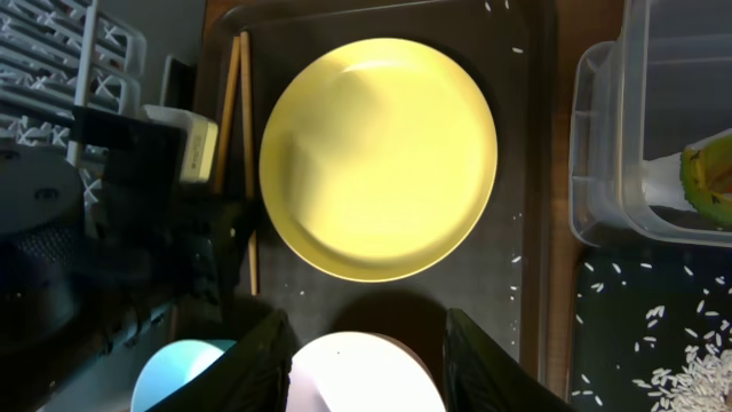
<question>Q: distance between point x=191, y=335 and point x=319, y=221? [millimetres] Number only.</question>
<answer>160</answer>
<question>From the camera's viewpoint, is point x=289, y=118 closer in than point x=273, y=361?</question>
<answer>No</answer>
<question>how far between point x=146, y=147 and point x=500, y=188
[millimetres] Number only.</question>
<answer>230</answer>
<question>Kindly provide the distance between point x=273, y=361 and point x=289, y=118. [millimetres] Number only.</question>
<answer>266</answer>
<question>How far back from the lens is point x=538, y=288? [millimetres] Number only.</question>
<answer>253</answer>
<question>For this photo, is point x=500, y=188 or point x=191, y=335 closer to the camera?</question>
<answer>point x=500, y=188</answer>
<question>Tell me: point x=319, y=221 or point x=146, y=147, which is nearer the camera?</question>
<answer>point x=146, y=147</answer>
